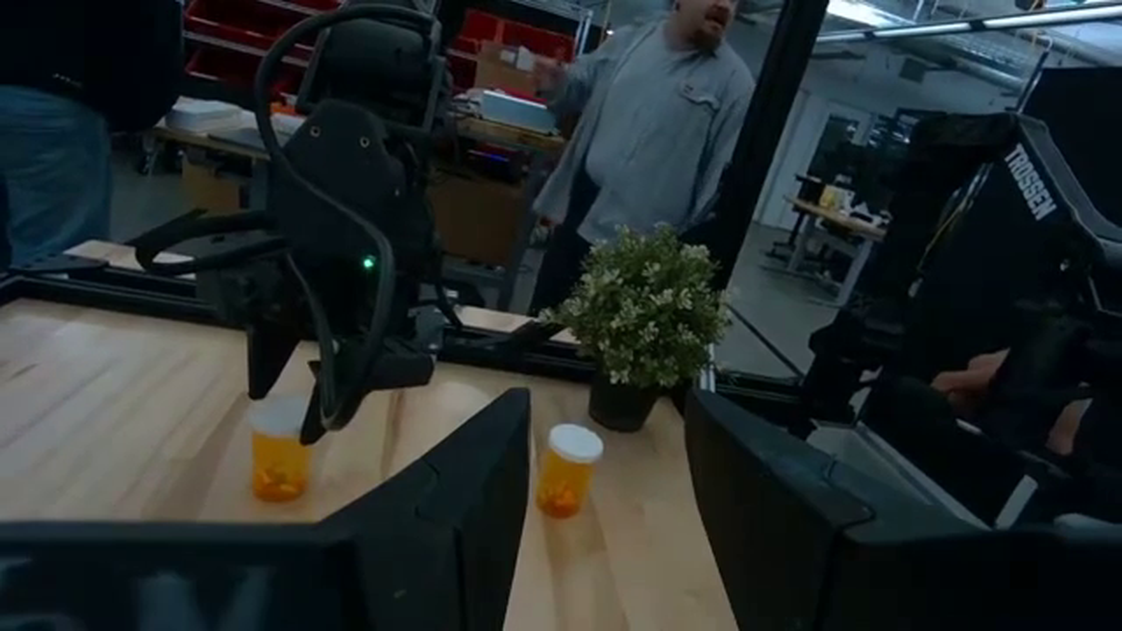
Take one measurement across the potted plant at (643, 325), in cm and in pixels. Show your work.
True span ≈ 15.3 cm
Edge pixels: (586, 263), (690, 377)
Span in the image = √((690 − 586)² + (377 − 263)²) = 154 px
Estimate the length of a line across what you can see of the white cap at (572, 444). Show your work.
True span ≈ 4.5 cm
Edge pixels: (549, 444), (602, 444)
Span in the image = 602 − 549 = 53 px
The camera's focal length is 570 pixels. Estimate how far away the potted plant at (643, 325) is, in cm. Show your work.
Distance = focal length × true span ÷ span in the image = 570 × 15.3 ÷ 154 = 56.6 cm
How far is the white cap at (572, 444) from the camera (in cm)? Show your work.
Distance = focal length × true span ÷ span in the image = 570 × 4.5 ÷ 53 = 48.4 cm
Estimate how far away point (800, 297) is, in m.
4.867
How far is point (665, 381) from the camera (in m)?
0.527
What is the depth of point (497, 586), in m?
0.077
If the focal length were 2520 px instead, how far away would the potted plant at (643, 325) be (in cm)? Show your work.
Distance = focal length × true span ÷ span in the image = 2520 × 15.3 ÷ 154 = 250.4 cm
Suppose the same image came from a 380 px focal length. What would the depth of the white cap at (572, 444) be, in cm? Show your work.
Distance = focal length × true span ÷ span in the image = 380 × 4.5 ÷ 53 = 32.3 cm
